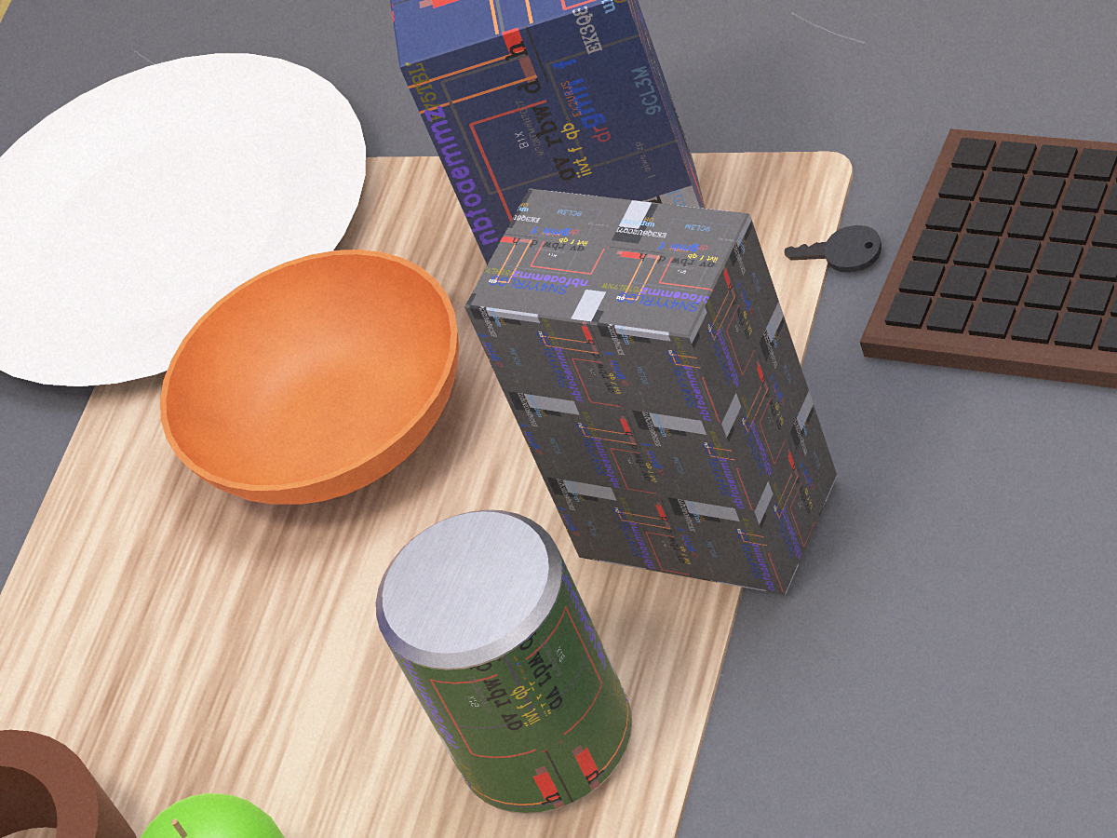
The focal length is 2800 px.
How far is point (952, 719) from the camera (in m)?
1.091
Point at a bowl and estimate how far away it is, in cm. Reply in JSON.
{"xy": [312, 377], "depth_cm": 130.2}
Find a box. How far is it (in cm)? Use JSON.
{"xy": [656, 385], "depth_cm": 106.5}
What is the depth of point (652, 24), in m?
1.406
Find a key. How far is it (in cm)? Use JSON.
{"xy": [842, 249], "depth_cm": 126.0}
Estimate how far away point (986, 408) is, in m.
1.186
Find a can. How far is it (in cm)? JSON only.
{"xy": [505, 660], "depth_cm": 103.7}
